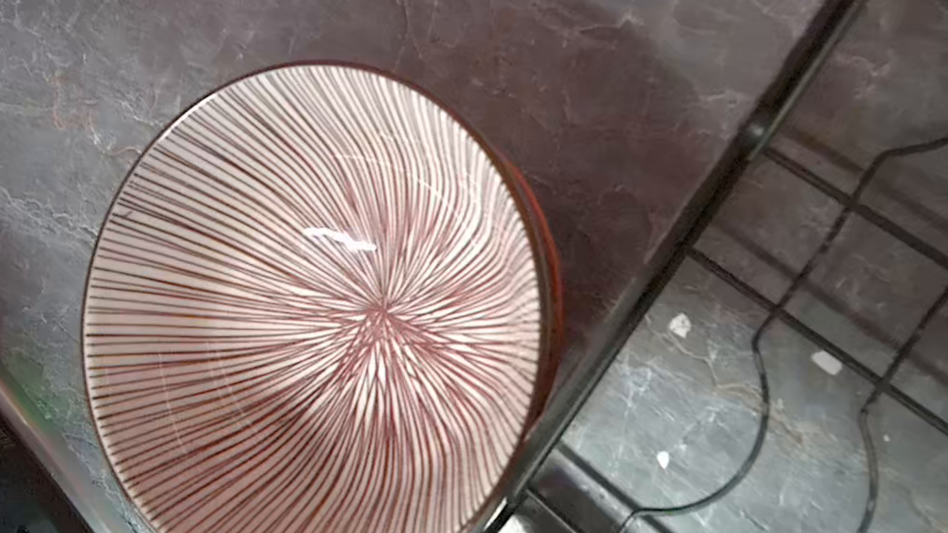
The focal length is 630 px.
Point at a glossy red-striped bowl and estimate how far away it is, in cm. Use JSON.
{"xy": [314, 325], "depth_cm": 19.0}
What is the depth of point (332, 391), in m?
0.186
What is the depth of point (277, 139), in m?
0.167
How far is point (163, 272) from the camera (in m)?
0.172
